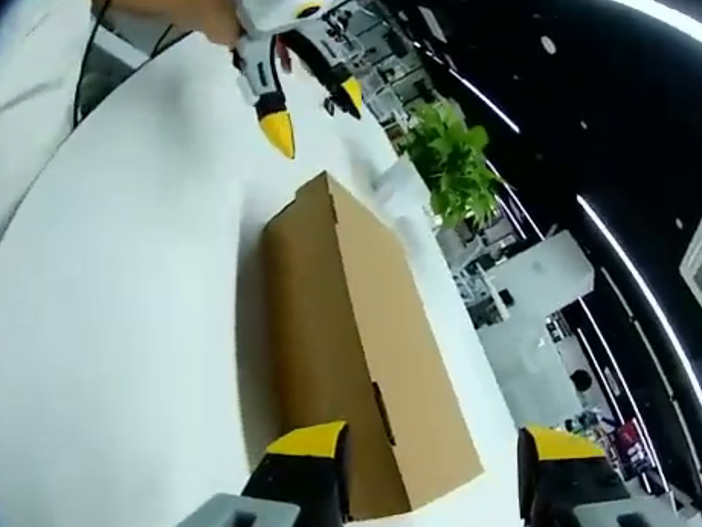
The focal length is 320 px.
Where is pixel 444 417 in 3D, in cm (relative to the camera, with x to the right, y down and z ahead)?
(7.4, 12.9, 23.7)

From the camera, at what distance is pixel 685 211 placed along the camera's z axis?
4.783ft

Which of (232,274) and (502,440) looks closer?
(232,274)

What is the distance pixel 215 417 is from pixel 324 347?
0.303ft

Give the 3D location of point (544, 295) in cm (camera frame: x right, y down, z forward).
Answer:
(306.6, 49.6, 446.2)

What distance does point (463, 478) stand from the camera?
0.199m

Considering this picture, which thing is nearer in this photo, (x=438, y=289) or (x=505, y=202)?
(x=438, y=289)

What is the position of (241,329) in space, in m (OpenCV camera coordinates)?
(-0.091, 0.051, 0.248)

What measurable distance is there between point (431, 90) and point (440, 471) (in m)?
6.039

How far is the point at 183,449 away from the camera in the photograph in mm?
148

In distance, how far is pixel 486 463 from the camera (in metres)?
0.485

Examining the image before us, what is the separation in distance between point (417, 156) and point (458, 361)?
0.521 m

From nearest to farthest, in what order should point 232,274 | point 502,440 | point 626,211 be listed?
point 232,274
point 502,440
point 626,211

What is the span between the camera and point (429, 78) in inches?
198.65

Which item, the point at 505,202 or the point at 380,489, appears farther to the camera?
the point at 505,202

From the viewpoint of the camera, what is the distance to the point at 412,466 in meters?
0.160

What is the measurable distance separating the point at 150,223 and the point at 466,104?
5.756 m

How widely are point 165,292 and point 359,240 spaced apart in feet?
0.570

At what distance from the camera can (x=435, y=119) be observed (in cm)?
77.5

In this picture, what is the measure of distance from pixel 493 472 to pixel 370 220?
53.9cm

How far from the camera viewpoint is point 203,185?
0.291 meters

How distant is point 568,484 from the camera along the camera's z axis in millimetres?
52

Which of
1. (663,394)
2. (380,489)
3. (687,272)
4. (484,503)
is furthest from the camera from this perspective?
(663,394)
